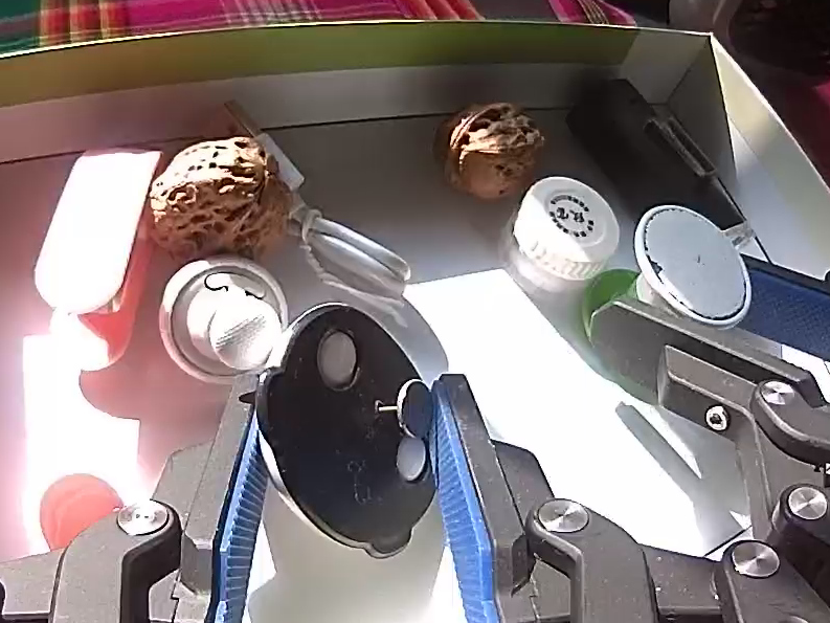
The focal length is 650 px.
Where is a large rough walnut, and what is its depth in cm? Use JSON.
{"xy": [220, 199], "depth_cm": 12.4}
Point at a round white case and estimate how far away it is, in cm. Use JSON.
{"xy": [220, 319], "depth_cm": 12.1}
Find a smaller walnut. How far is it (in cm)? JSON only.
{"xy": [492, 152], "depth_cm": 15.5}
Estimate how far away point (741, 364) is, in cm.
10.9
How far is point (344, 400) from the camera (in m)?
0.111
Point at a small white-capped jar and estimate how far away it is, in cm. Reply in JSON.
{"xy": [565, 230], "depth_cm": 14.9}
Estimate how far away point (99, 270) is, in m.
0.115
